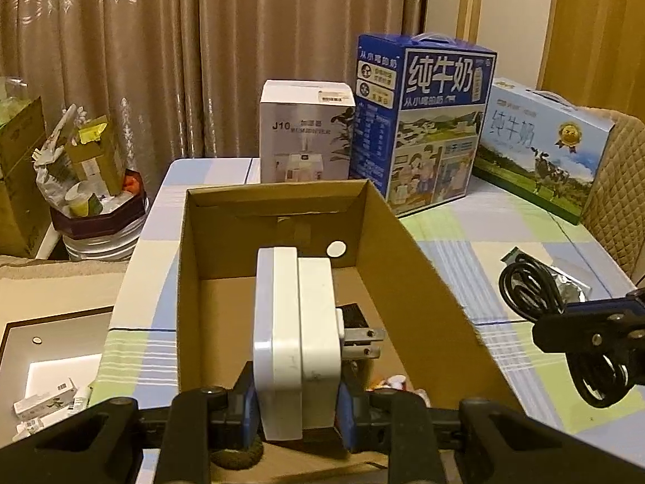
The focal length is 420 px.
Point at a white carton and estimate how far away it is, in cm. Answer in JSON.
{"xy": [307, 120], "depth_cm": 56.0}
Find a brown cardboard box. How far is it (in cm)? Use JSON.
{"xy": [431, 345], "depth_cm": 35.9}
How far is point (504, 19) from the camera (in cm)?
81.3
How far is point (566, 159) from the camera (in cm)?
64.2
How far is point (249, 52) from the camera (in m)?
1.42
